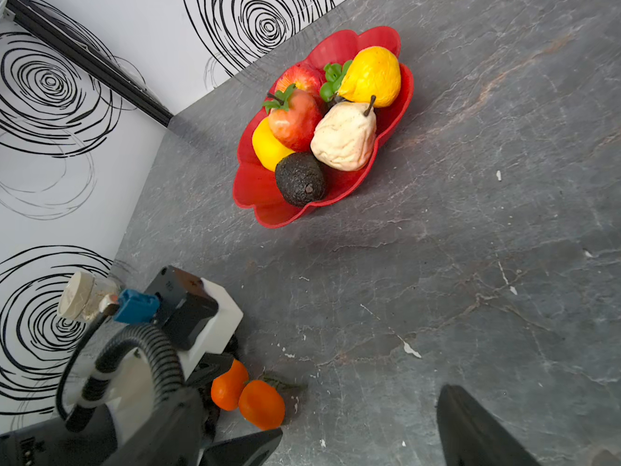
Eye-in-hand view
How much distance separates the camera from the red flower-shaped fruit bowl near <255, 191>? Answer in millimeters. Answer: About 400 mm
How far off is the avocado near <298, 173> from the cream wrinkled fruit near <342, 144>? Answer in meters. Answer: About 0.053 m
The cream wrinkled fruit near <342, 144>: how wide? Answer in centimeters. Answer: About 6.1 cm
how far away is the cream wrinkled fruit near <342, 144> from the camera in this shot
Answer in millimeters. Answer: About 301 mm
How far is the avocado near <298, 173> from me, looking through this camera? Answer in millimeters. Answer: About 320 mm
